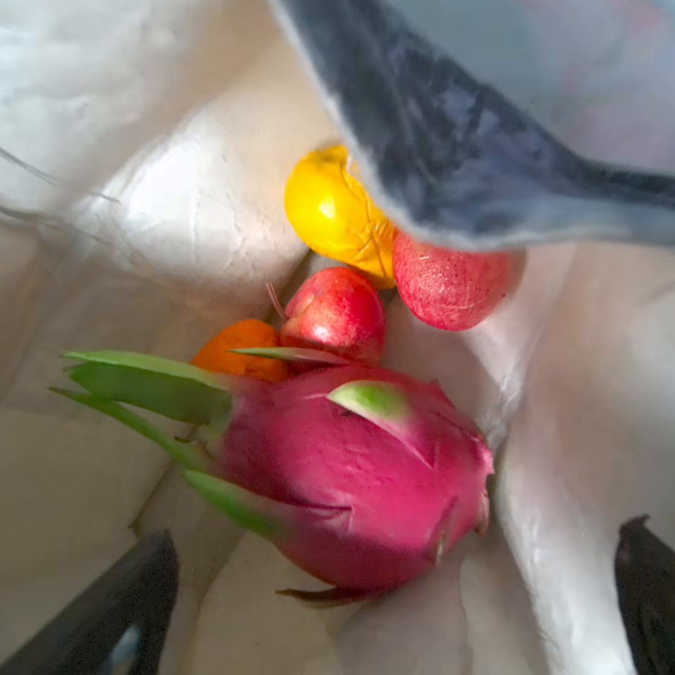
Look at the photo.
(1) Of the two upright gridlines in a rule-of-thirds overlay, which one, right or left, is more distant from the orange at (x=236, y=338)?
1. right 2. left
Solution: 1. right
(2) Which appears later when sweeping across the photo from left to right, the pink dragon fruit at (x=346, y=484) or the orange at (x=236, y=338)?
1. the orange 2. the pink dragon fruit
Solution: 2. the pink dragon fruit
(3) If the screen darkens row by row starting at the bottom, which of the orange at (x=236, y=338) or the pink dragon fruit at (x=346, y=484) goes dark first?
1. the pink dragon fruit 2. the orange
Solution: 1. the pink dragon fruit
